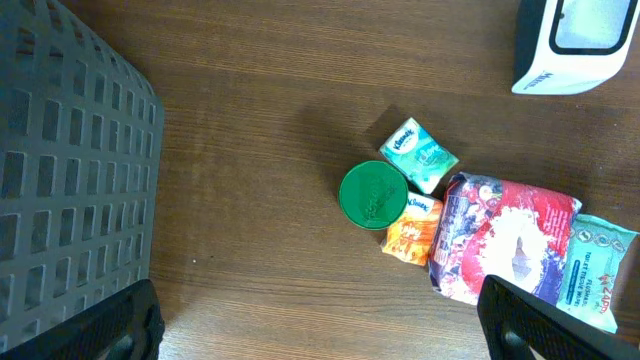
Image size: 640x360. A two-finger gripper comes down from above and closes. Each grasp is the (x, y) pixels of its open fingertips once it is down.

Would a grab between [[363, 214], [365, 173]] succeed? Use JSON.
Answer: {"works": false, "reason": "too_narrow"}

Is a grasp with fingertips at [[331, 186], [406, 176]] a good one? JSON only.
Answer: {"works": true}

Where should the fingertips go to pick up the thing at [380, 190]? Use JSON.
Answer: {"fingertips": [[363, 235], [377, 153]]}

